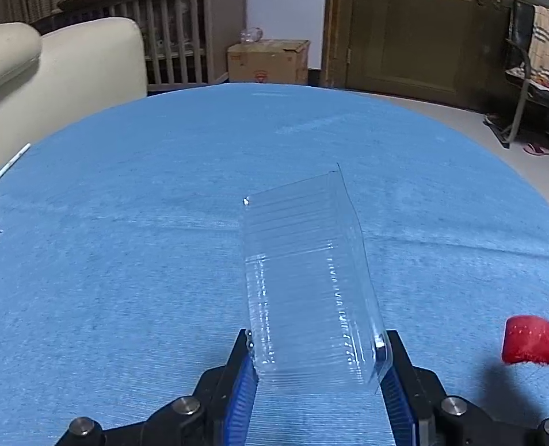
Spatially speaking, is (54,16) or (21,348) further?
(54,16)

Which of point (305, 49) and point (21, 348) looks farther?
point (305, 49)

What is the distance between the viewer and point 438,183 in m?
0.371

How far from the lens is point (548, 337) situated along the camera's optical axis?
124mm

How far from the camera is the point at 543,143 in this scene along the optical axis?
1904 mm

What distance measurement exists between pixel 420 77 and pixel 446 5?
60.5 cm

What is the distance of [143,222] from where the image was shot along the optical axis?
13.09 inches

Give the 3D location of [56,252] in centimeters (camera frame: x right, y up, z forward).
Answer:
(-21.9, -2.5, 30.6)

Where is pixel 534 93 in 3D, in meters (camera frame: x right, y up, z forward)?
(1.434, 0.779, 1.508)

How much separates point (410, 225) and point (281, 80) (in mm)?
1975

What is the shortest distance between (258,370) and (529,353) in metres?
0.126

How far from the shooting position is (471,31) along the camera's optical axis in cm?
194.1

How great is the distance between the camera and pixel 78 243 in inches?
12.34

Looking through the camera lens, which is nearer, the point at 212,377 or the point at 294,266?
the point at 212,377

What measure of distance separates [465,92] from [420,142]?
231.8 cm

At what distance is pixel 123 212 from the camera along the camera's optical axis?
0.347 m

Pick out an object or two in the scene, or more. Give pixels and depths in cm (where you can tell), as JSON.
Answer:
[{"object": "clear plastic box", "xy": [308, 281]}, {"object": "blue round table", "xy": [144, 212], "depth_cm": 34.4}]

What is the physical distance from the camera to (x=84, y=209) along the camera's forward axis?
358 millimetres
